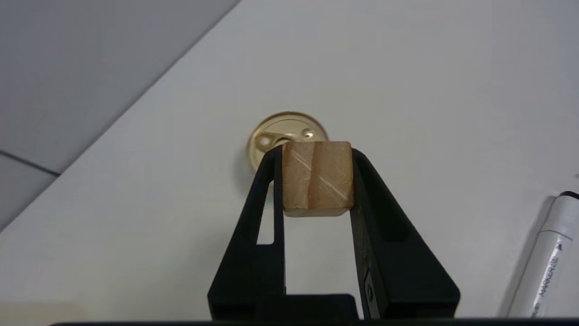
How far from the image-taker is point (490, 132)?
0.255 meters

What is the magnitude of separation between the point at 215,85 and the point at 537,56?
1.062 ft

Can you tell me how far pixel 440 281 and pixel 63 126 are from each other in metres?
0.328

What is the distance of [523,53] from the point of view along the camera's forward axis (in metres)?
0.283

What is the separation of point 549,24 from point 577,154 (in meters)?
0.146

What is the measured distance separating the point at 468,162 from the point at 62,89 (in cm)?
35.9

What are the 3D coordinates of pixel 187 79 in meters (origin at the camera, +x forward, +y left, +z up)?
(0.328, 0.115, 0.097)

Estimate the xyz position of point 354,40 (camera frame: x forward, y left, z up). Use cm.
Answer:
(31.9, -7.2, 13.6)

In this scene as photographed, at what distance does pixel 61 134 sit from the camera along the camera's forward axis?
274 mm

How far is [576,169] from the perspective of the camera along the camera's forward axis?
9.14 inches

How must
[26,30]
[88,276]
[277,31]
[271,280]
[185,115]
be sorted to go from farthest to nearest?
[277,31]
[185,115]
[88,276]
[26,30]
[271,280]

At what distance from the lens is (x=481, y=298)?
207 mm

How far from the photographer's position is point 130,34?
0.911ft

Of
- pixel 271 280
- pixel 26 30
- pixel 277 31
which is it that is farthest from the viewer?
pixel 277 31

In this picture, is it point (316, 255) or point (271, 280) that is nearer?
point (271, 280)

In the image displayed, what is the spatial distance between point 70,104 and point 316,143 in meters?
0.269

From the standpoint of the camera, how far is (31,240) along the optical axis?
27.3 cm

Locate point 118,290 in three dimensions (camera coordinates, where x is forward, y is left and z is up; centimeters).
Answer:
(24.4, 14.4, -10.5)

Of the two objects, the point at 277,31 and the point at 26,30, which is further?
the point at 277,31

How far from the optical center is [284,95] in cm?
30.3

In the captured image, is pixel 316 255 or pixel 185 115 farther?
pixel 185 115

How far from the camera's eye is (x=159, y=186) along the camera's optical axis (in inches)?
10.93

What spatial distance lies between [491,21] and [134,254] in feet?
1.380
